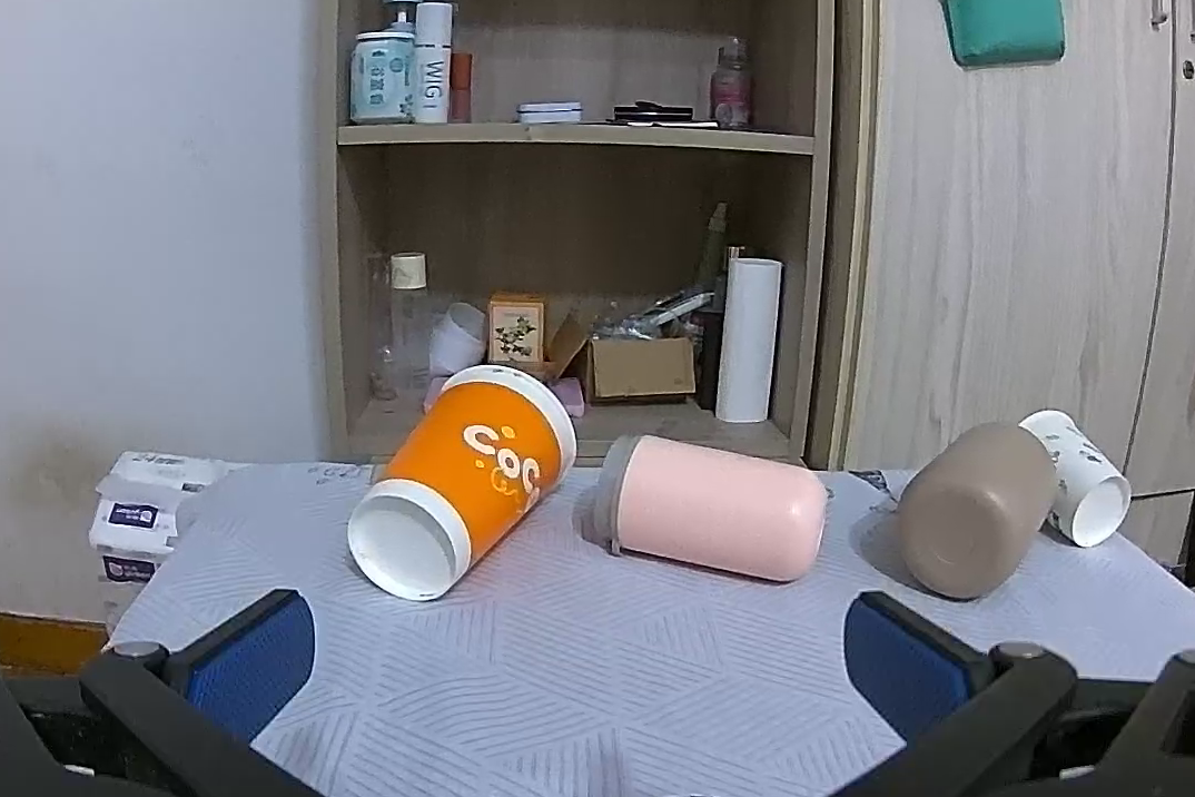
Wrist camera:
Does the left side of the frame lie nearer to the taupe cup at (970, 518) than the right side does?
No
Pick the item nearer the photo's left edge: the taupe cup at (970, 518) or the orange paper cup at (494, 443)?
The orange paper cup
